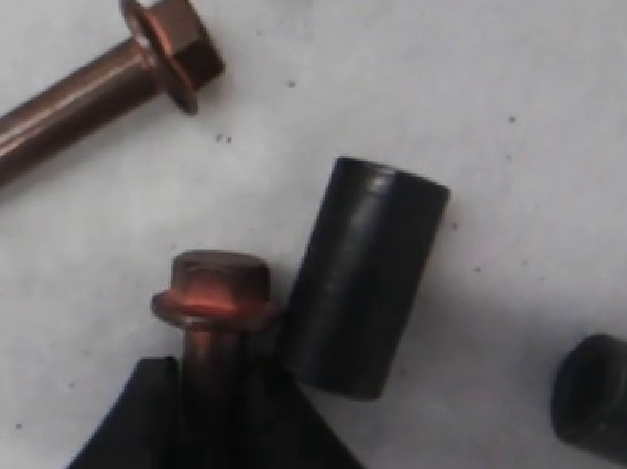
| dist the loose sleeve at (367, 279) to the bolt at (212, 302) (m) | 0.022 |
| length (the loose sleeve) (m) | 0.033 |
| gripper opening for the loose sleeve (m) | 0.017 |
